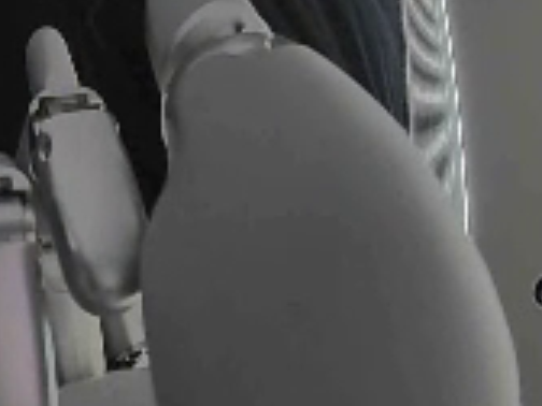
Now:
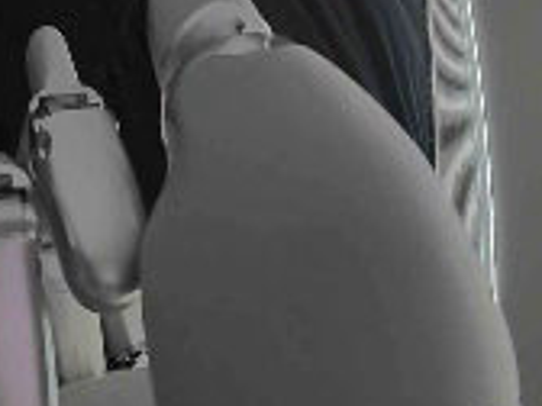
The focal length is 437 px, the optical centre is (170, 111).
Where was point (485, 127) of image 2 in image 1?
[459, 120]
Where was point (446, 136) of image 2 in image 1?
[420, 128]
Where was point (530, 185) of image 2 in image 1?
[504, 174]
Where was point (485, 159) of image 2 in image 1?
[459, 151]
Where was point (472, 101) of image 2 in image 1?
[446, 94]
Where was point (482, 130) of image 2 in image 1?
[456, 123]
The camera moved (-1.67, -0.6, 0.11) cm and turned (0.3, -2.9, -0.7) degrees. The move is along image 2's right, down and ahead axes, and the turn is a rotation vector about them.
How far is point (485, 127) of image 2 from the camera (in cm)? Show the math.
Same point in image 1: (459, 120)
Lens distortion: too large to triangulate
Estimated depth ~ 140.9 cm
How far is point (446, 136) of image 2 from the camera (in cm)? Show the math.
Same point in image 1: (420, 128)
Lens distortion: too large to triangulate
Estimated depth ~ 150.6 cm
